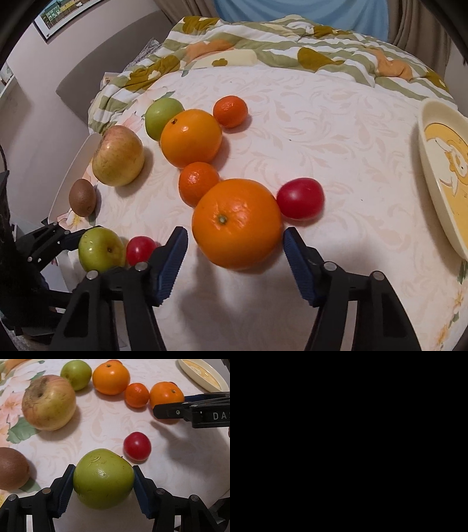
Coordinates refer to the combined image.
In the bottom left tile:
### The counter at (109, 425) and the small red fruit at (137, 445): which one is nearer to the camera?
That would be the small red fruit.

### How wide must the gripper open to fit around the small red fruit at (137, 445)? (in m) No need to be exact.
I'd estimate 0.03 m.

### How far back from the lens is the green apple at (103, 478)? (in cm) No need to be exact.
Roughly 9 cm.

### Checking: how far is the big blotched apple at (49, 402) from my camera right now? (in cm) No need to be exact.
I'd estimate 11 cm.

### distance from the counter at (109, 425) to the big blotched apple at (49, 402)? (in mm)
Straight line: 84 mm.

